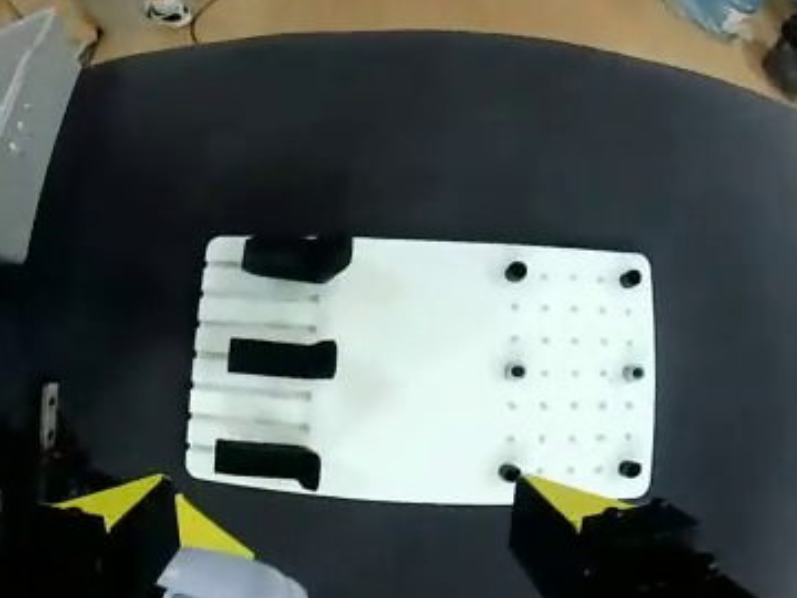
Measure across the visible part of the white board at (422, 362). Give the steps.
Real size ≈ 15.7 cm
Opposite edges: (417, 500), (428, 241)
Apparent size = √((428 − 417)² + (500 − 241)²) = 259 px
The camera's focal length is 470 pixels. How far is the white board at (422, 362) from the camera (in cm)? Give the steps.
Depth = focal length × real size / apparent size = 470 × 15.7 / 259 = 28.5 cm
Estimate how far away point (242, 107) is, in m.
0.326
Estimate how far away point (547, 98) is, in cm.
30.3
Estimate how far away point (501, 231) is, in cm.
28.9
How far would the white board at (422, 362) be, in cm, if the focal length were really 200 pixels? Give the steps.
Depth = focal length × real size / apparent size = 200 × 15.7 / 259 = 12.1 cm
